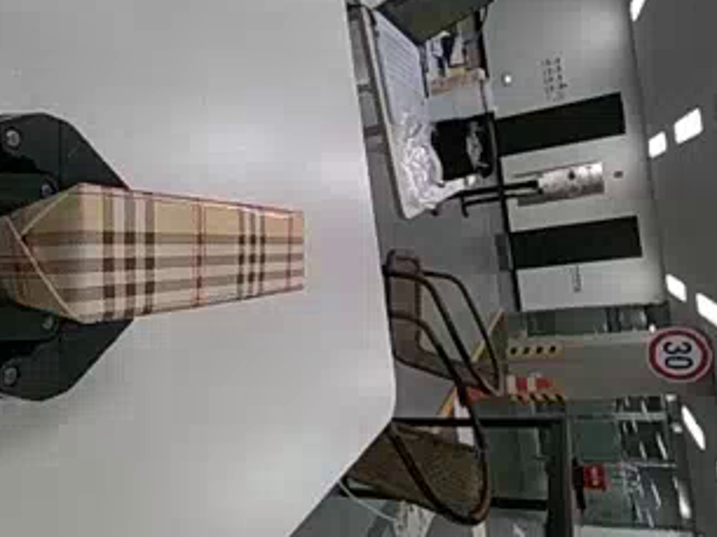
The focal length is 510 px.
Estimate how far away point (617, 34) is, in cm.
891.5
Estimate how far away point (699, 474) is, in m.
7.864
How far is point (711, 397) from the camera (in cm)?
673.5
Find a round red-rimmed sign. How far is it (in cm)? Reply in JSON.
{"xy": [680, 352], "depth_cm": 409.1}
